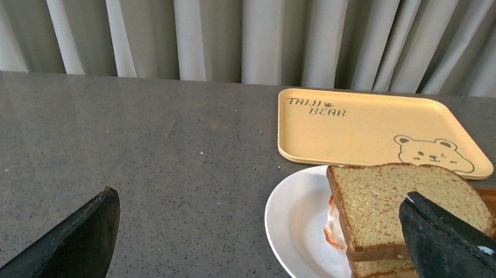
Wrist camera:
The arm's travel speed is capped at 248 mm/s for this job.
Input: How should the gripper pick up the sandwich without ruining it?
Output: Grip it gently from opposite sides so the soft bread isn't crushed and the filling stays in.
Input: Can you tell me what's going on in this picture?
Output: A gripper is near a sliced-bread sandwich by a white plate on a dark speckled surface, with a yellow bear-themed tray behind it and pale pleated fabric in the background.
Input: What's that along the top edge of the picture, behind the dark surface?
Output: Pale pleated fabric, like a curtain
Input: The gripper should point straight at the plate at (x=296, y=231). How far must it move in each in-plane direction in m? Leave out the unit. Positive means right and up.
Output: (0.070, -0.225)
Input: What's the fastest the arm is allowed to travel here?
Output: The arm may travel at up to 248 mm/s.
